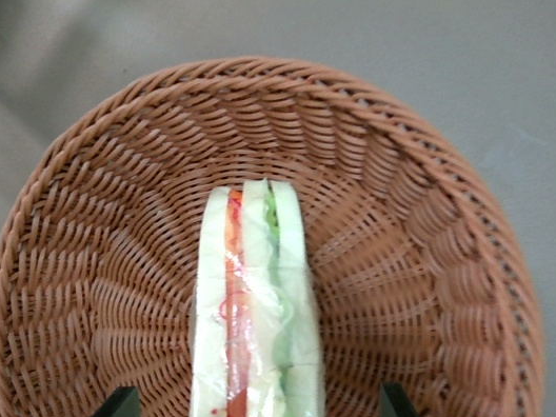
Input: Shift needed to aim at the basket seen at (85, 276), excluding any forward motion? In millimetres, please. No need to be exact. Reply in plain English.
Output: 120 millimetres left and 11 millimetres up in the gripper's frame.
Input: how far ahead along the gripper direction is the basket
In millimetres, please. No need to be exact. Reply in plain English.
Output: Approx. 109 millimetres.
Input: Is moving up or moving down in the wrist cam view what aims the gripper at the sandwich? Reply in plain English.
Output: Go up to aim at the sandwich.
